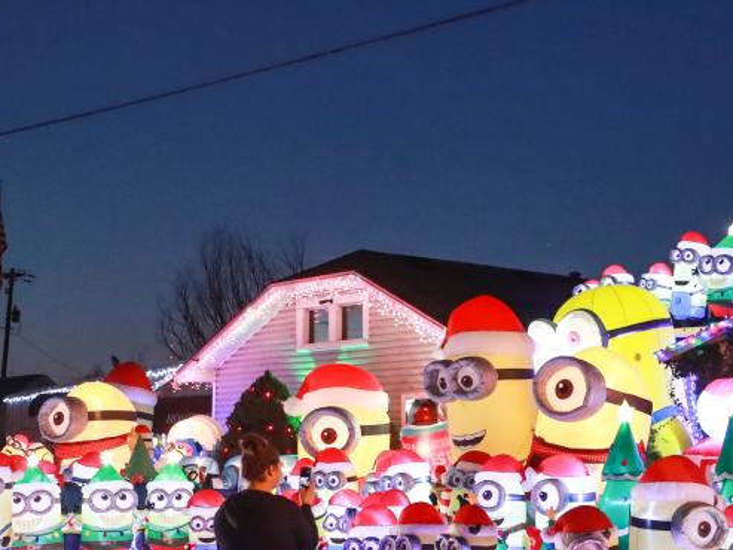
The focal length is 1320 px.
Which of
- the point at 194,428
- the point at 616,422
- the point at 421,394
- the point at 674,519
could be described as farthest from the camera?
the point at 421,394

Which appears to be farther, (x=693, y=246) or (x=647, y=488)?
(x=693, y=246)

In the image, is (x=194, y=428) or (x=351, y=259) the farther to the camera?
(x=351, y=259)

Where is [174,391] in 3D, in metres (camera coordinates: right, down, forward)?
(-4.68, 2.90, 33.65)

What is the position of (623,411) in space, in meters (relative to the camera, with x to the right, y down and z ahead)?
(2.37, 1.26, 12.01)

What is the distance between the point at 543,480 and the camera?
42.2 feet

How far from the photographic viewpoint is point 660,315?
15365mm

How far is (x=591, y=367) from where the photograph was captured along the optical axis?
46.2ft

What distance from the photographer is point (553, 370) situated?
14205 millimetres

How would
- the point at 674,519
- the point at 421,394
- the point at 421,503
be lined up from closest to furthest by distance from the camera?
1. the point at 674,519
2. the point at 421,503
3. the point at 421,394

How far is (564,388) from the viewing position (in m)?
14.1

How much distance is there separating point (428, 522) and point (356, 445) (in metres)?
5.13

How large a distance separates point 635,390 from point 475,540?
173 inches

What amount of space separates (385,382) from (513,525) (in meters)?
13.5

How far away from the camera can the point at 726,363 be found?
21.4 metres

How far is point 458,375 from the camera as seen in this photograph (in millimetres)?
14966

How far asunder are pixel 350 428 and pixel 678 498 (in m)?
7.00

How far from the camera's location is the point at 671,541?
963 centimetres

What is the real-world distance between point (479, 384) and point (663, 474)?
527cm

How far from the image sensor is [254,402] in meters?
20.4

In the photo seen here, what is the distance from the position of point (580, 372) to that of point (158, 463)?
23.3ft

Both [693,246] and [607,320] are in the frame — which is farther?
[693,246]

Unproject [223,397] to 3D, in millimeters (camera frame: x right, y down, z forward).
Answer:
(-3136, 2752, 30208)
